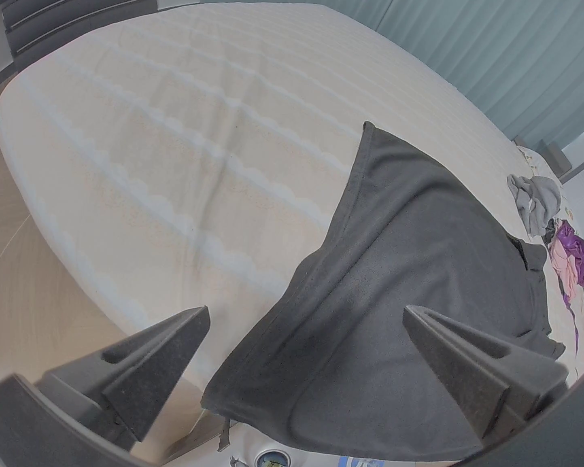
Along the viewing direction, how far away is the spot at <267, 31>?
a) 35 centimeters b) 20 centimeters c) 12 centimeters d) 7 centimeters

a)

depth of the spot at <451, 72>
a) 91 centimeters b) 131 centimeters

a)

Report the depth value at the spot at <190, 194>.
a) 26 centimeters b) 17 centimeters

b)

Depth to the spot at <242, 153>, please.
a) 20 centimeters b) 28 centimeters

a)

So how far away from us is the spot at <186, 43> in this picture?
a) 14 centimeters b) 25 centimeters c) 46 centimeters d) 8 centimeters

b)

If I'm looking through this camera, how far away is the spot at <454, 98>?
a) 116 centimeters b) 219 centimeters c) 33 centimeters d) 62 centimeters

d)

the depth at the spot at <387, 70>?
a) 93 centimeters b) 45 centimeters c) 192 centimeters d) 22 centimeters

b)

